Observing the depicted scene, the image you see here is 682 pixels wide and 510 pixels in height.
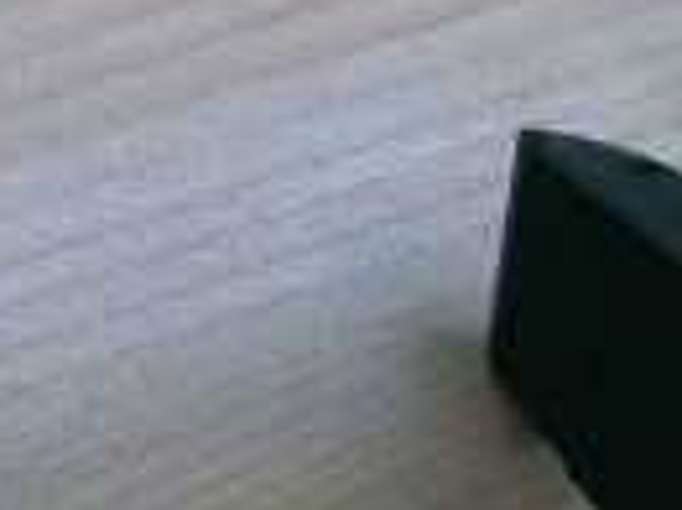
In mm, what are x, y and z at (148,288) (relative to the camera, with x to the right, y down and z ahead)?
(-19, 3, 113)

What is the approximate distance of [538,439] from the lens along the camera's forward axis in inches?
4.60

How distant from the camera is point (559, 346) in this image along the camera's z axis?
9.4cm

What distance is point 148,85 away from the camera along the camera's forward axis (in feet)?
0.400

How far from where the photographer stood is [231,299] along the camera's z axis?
11.5cm

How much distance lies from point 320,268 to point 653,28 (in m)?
0.051

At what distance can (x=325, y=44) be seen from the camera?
0.129m

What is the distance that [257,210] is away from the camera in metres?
0.119

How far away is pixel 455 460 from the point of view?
11.4 cm

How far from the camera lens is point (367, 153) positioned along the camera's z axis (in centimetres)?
12.5

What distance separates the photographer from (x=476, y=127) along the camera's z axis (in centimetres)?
12.9

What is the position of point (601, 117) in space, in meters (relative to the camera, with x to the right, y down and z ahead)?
(0.027, -0.015, 0.134)

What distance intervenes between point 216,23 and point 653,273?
0.061 m

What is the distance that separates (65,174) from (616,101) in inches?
2.43

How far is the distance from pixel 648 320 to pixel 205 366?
0.043 metres

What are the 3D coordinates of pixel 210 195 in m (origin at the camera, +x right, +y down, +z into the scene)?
(-0.014, -0.006, 0.118)

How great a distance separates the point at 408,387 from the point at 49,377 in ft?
0.113
